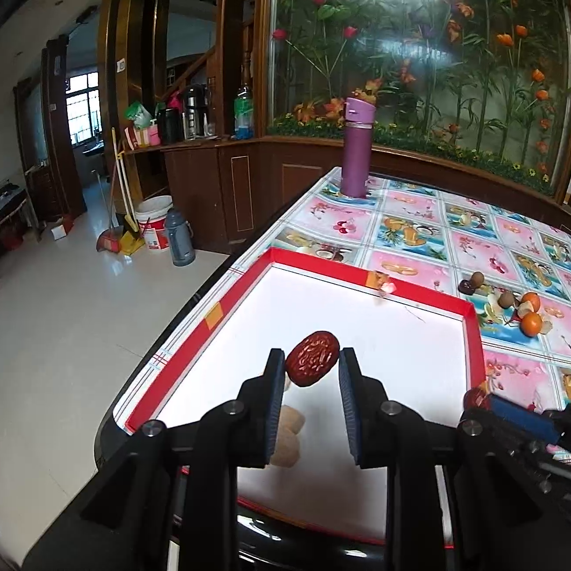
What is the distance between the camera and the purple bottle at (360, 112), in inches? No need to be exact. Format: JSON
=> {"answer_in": 18}
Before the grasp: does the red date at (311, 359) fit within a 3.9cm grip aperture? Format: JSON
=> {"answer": true}
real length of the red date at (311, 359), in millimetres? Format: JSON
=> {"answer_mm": 27}
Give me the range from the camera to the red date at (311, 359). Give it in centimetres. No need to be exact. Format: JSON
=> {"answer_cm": 11}
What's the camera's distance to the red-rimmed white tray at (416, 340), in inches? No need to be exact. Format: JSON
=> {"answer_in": 10}
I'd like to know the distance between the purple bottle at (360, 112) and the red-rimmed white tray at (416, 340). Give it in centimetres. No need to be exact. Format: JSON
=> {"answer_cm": 45}
